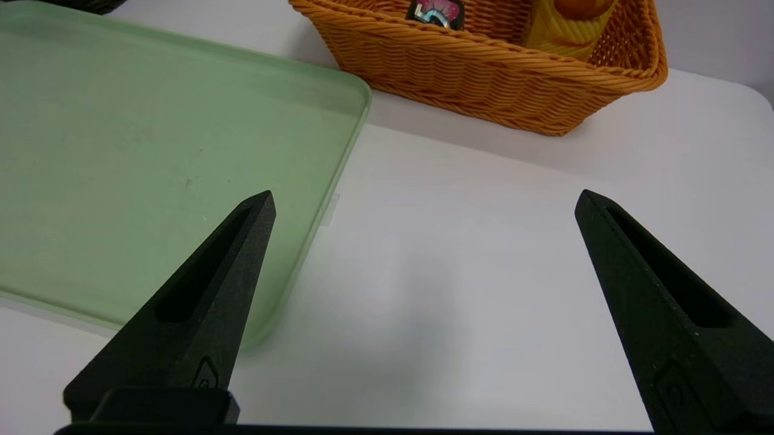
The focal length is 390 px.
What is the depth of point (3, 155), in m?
0.29
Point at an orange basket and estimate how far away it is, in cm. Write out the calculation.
Pixel: (466, 71)
Edges: (341, 67), (667, 67)
Size in the image = 667 − 341 = 326 px
Real size ≈ 26.0 cm
Depth = focal length × real size ÷ size in the image = 390 × 26.0 ÷ 326 = 31.1 cm
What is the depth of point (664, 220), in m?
0.32
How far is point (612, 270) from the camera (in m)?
0.10
